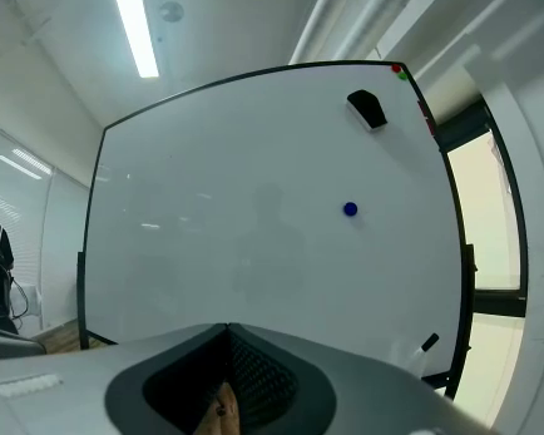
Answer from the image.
Which of the spot at x=278, y=154 or the spot at x=107, y=103 is the shorter distance from the camera?
Answer: The spot at x=278, y=154 is in front.
